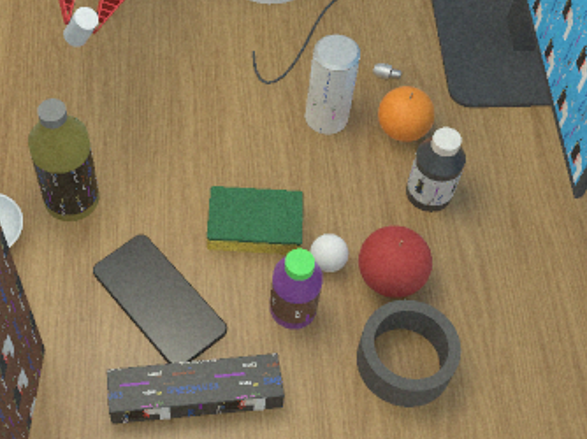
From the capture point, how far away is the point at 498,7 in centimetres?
136.4

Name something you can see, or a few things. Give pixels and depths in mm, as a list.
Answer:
- bottle (436,171): 1141 mm
- phone (160,301): 1118 mm

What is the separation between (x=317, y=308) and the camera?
3.731 ft

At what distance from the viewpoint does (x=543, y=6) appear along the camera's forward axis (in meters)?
1.183

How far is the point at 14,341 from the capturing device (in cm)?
93.9

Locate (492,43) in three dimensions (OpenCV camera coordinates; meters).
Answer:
(0.255, -0.228, 1.333)

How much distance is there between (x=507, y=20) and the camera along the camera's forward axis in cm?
135.4

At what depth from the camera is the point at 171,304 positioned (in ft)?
3.664

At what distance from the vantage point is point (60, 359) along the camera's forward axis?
108.4cm

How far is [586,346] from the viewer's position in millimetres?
1138

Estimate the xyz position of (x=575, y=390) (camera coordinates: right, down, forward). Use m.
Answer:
(0.292, 0.179, 1.112)
